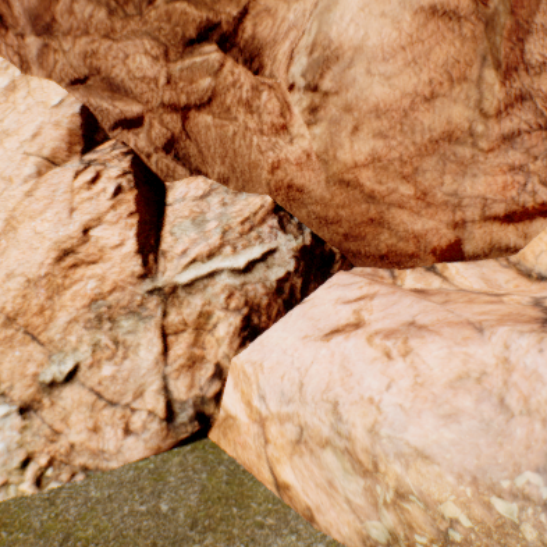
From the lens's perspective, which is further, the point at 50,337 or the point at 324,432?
the point at 50,337

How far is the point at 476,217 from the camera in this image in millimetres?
7763

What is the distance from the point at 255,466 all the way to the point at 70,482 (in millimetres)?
2547

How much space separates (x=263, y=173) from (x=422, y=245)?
3261mm

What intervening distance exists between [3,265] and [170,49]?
4.63 meters

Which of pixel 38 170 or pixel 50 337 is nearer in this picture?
pixel 50 337

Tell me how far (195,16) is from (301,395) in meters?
6.41

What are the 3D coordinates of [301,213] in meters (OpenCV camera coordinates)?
(0.54, -1.20, 8.53)

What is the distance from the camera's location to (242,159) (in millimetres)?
8079

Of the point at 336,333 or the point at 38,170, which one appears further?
the point at 38,170

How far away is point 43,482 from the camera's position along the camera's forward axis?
6.54 m

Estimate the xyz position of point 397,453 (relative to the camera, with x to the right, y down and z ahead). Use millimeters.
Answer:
(1328, 1877, 5034)

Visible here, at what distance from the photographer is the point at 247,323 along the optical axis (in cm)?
748

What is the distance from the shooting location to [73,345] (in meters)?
7.12

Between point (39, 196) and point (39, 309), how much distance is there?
2041 mm

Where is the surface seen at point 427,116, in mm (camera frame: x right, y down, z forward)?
(2514, -2581, 6932)

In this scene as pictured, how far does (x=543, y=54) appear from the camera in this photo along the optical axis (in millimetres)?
6951

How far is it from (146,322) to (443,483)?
4.67 metres

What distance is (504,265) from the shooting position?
8036 millimetres

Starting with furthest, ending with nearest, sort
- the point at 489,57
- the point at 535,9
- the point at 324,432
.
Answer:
the point at 535,9 > the point at 489,57 > the point at 324,432

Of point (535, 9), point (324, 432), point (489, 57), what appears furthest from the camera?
point (535, 9)

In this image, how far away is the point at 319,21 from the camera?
6884mm

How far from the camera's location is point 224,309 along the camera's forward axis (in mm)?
7388
